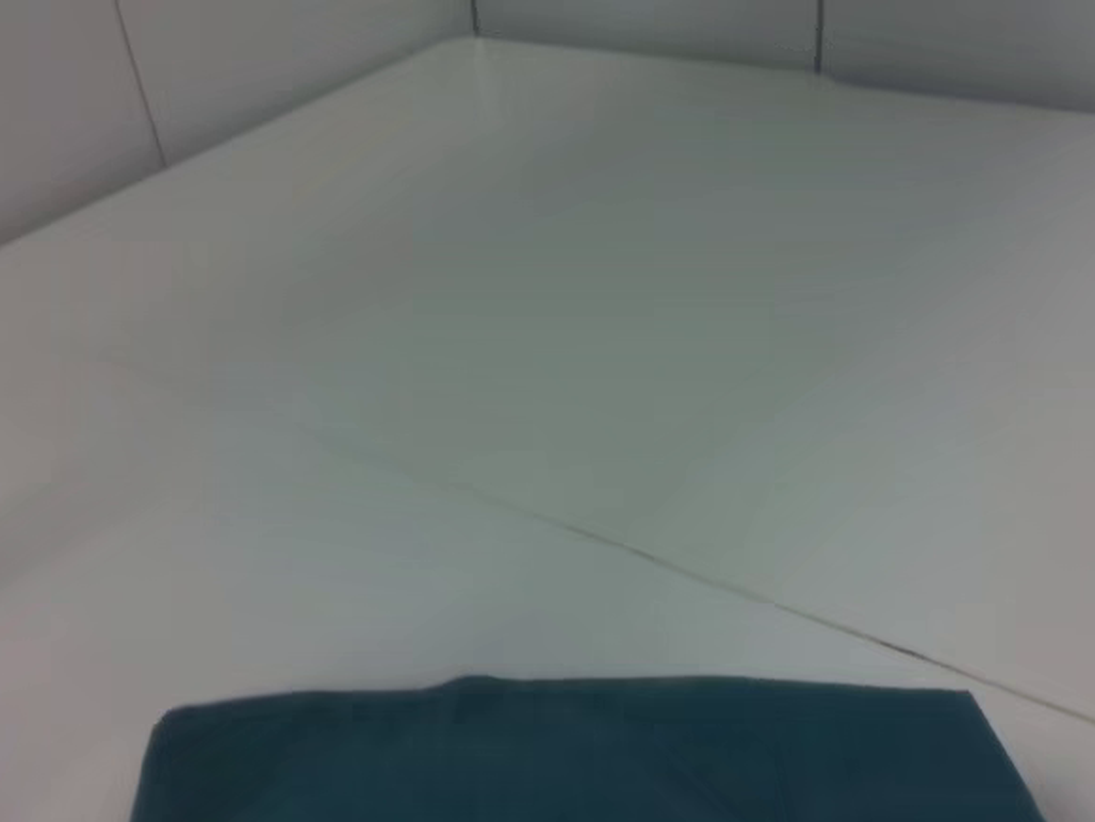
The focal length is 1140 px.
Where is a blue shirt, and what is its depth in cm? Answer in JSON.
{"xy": [590, 794], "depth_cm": 34.7}
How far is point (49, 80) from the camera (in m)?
0.830
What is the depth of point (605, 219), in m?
0.779
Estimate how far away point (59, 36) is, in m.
0.825
